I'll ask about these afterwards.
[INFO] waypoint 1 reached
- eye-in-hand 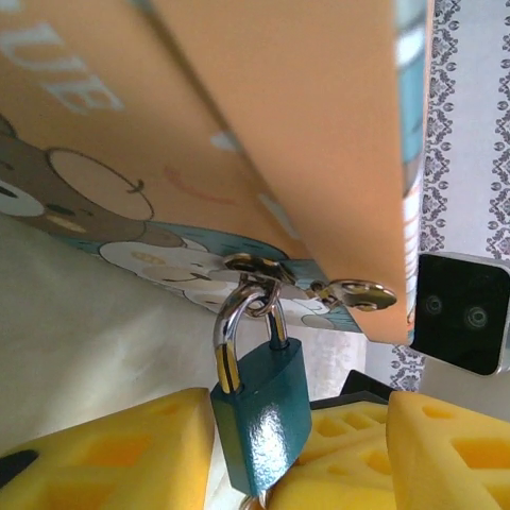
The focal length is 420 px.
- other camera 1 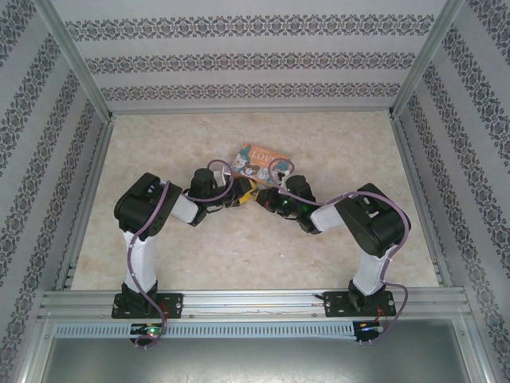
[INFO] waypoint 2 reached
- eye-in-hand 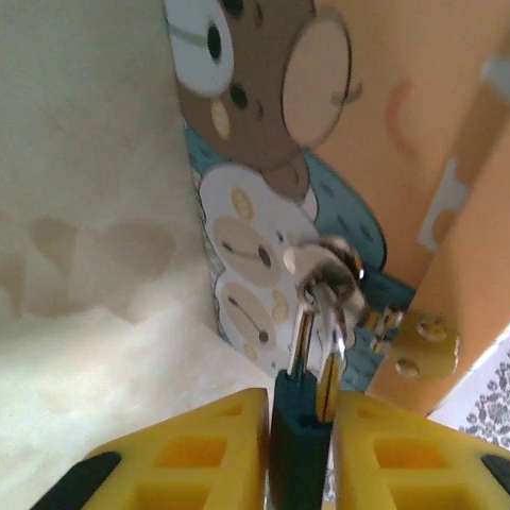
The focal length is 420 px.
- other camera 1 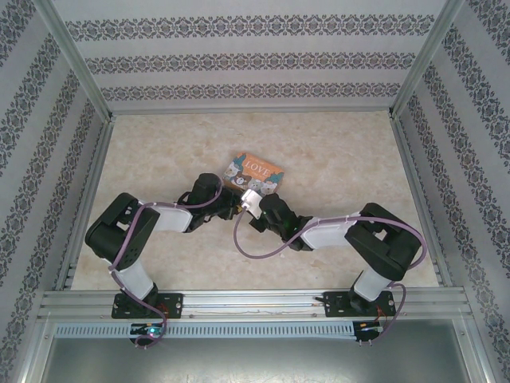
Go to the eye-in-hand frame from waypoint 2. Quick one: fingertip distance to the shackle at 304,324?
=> ~2.4 cm
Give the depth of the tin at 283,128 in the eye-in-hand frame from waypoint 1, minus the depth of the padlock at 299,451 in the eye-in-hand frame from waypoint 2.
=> -3.2 cm
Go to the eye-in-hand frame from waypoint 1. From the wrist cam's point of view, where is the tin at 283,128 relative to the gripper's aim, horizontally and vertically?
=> 0.2 cm to the left, 6.5 cm up
